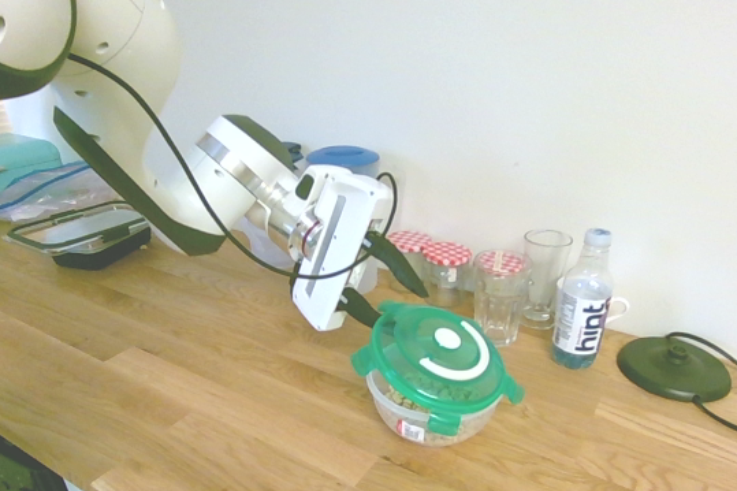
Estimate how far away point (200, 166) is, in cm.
58.8
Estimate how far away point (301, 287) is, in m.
0.679
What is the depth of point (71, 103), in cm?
41.4
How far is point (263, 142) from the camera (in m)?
0.601
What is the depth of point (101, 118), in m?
0.425
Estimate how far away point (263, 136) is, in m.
0.604
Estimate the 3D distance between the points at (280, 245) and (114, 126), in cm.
25.4
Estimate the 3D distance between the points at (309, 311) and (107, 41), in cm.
37.0
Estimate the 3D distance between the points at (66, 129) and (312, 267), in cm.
30.1
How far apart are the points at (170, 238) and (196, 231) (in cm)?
2.9
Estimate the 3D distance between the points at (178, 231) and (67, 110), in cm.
17.8
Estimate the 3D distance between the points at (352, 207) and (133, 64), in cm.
26.2
